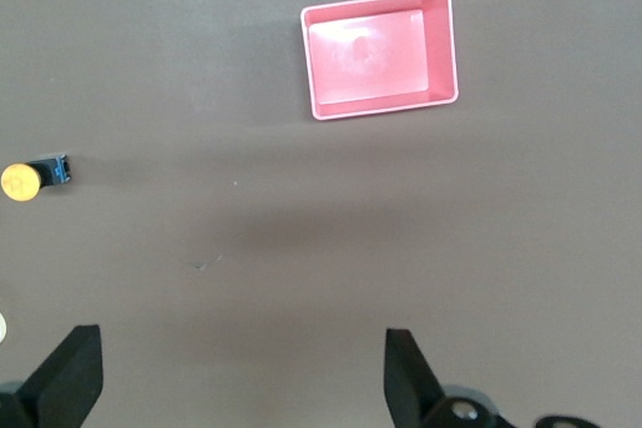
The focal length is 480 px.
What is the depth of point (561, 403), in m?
0.605
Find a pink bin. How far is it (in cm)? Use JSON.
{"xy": [380, 51], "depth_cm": 53.2}
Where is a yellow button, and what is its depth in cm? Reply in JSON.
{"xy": [20, 181], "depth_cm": 48.5}
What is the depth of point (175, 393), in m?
0.612
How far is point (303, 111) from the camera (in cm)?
54.7
